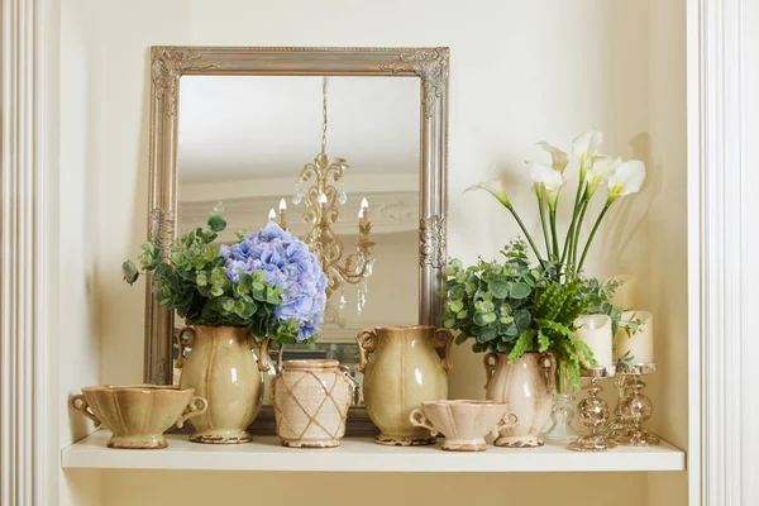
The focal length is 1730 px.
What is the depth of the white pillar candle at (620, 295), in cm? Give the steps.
Endpoints: (624, 274), (624, 310)
Real span ≈ 7.4 cm
Span in pixels = 310 − 274 = 36 px
Distance from the camera = focal length × real span / span in pixels = 1730 × 7.4 / 36 = 355.6 cm
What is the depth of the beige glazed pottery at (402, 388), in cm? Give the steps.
Endpoints: (404, 326), (404, 446)
Real span ≈ 23.7 cm
Span in pixels = 446 − 326 = 120 px
Distance from the camera = focal length × real span / span in pixels = 1730 × 23.7 / 120 = 341.7 cm
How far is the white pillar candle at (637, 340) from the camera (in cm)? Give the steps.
Endpoints: (635, 310), (635, 363)
Real span ≈ 10.7 cm
Span in pixels = 363 − 310 = 53 px
Distance from the camera = focal length × real span / span in pixels = 1730 × 10.7 / 53 = 349.3 cm
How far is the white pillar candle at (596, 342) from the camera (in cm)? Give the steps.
Endpoints: (598, 314), (598, 367)
Real span ≈ 10.4 cm
Span in pixels = 367 − 314 = 53 px
Distance from the camera = focal length × real span / span in pixels = 1730 × 10.4 / 53 = 339.5 cm
